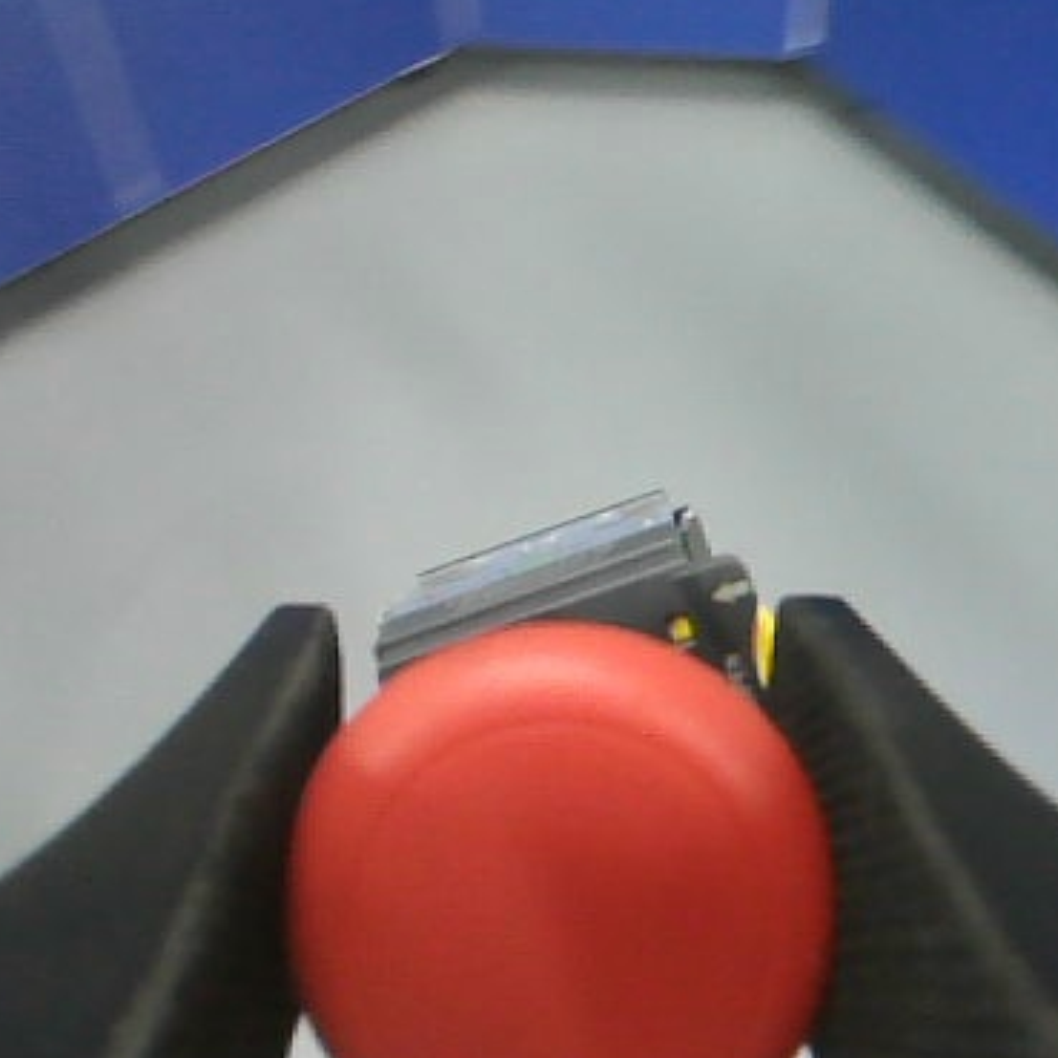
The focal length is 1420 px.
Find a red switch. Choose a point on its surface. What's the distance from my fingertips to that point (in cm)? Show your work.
Where the fingertips would meet: pixel (566, 696), depth ≈ 12.0 cm
Red switch: pixel (563, 850), depth ≈ 9.3 cm
Ahead = object depth - fingertip depth = 9.3 - 12.0 = -2.7 cm
Right of the fingertips ≈ 0.0 cm
Down from the fingertips ≈ 0.3 cm
Distance = √(ahead² + right² + down²) = √((-2.7)² + 0.0² + 0.3²) = 2.7 cm
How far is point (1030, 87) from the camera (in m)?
1.511
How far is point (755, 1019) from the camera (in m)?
0.095
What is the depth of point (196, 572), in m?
1.254
